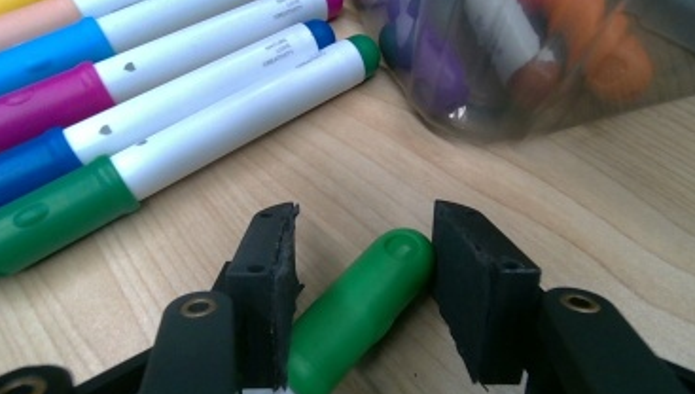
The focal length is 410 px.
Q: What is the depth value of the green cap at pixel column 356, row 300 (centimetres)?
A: 9.3 centimetres from the camera.
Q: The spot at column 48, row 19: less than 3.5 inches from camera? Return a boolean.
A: False
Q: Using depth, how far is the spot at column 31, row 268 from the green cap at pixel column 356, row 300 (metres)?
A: 0.090 metres
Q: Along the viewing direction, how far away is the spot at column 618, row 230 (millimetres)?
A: Around 119 millimetres.
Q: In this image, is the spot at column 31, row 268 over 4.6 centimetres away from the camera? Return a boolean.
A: True
